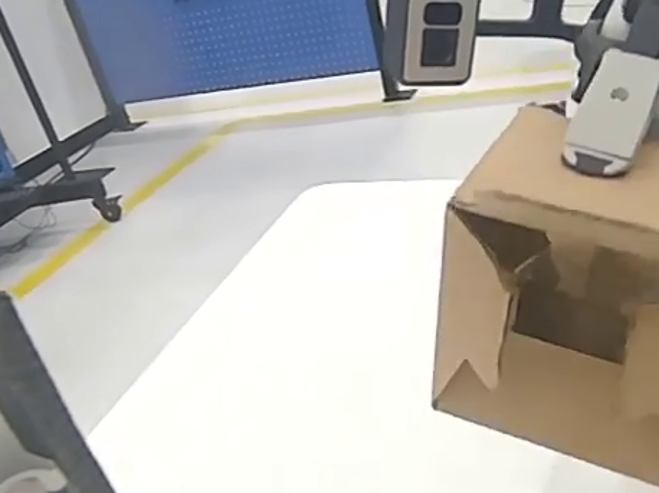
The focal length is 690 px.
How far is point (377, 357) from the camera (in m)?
0.504
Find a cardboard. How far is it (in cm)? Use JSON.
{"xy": [593, 309], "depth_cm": 19.1}
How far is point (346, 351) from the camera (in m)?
0.515
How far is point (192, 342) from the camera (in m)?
0.553
